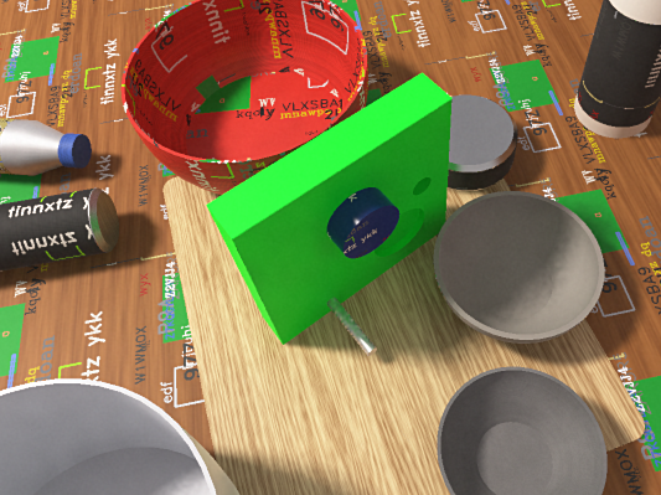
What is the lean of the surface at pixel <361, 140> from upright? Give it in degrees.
90 deg

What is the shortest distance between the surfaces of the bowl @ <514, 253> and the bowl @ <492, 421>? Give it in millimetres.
18 mm

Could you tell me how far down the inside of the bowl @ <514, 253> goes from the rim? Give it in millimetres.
35 mm

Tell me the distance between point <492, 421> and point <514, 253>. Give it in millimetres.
133 mm

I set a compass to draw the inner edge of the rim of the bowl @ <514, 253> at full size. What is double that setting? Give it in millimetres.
114 mm

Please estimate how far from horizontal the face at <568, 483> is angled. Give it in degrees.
47 deg

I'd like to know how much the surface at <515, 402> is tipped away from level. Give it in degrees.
47 deg

